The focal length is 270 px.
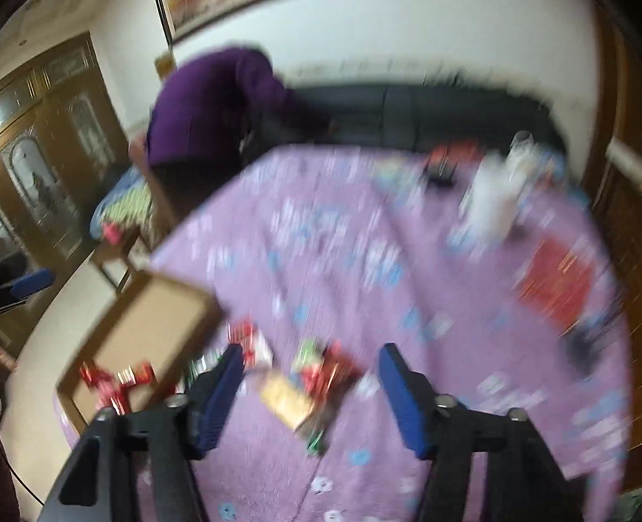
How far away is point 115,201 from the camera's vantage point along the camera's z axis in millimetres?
1777

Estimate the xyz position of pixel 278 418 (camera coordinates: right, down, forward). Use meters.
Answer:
(-0.045, 0.169, 0.245)

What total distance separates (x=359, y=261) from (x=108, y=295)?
7.121ft

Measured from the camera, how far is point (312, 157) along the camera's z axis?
674mm

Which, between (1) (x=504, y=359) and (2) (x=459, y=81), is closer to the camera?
(1) (x=504, y=359)

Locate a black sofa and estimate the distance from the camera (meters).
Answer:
[422,112], 1.128 meters

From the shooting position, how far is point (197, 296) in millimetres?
363

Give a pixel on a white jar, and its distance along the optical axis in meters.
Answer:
(493, 207), 0.329 meters

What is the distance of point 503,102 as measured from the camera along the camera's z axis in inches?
36.41

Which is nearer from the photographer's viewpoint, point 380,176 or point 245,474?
point 245,474

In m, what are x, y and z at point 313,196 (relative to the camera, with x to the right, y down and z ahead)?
(-0.016, -0.133, 0.533)

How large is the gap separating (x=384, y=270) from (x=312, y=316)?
0.389 ft

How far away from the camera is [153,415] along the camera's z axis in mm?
61

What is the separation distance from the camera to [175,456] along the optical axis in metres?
0.047

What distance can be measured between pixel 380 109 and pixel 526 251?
1174 mm

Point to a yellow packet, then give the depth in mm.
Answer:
(286, 399), 244 mm

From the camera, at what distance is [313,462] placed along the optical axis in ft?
0.678

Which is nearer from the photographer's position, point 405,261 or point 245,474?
point 245,474

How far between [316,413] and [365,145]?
1397 millimetres

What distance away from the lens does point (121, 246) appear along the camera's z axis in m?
1.146

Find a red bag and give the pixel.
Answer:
(560, 280)

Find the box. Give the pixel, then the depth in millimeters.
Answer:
(151, 328), 348 millimeters
